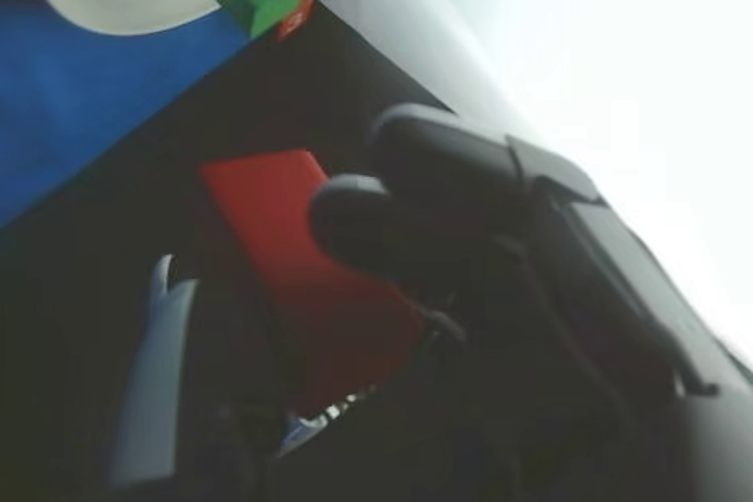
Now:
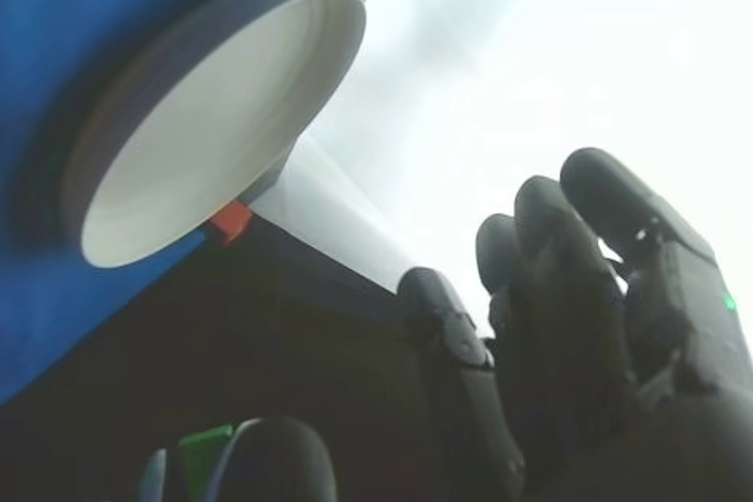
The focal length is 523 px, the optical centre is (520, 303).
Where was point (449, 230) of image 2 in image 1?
[548, 56]
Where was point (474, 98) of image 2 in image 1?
out of view
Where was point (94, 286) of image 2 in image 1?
[125, 66]
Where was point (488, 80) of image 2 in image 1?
out of view
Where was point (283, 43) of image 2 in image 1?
out of view
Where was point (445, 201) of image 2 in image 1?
[550, 15]
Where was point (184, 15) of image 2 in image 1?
out of view
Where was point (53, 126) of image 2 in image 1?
out of view
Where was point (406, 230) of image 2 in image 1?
[496, 50]
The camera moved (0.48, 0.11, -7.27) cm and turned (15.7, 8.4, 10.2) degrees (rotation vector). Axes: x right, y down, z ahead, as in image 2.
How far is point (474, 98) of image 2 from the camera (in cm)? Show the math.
Match in image 1: out of view, so can't triangulate
Estimated depth ≈ 41.9 cm
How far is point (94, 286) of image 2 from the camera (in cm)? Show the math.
Match in image 1: (125, 66)
Lens distortion: small
Corrected for the turn = (125, 66) rotated by (-15.7, -8.4, -10.2) degrees = (-4, 285)
Shift in x = -4 − 94 = -98 px
Pixels from centre = -4 − 520 = -524 px
Depth = (focal length × move right − pixels from centre × move ahead) ÷ shift = (523 × 0.48 − (-524) × (-7.27)) ÷ (-98) = (251.04 − 3809.48) ÷ (-98) = -3558.44 ÷ (-98) = 36.3 cm
